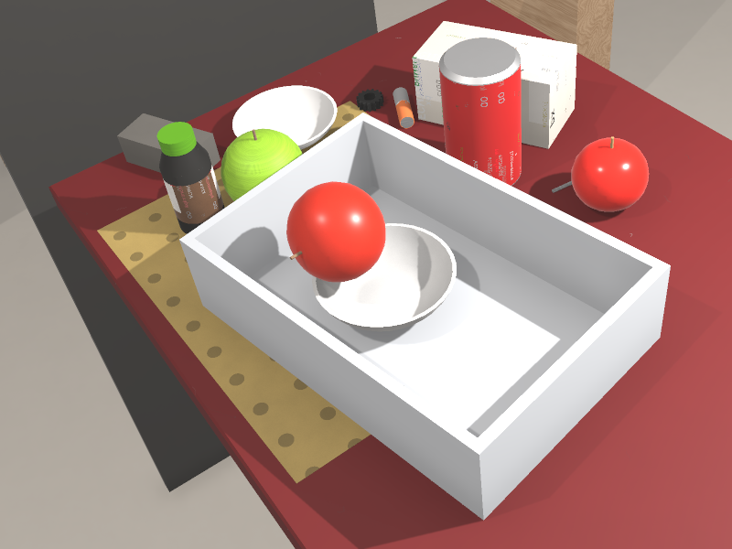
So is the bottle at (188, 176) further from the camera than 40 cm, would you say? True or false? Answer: true
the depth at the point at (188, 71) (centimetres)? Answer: 121.4
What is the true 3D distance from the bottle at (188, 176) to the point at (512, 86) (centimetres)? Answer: 27.7
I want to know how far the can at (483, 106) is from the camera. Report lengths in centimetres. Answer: 76.3
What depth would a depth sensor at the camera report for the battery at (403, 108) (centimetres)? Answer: 91.5
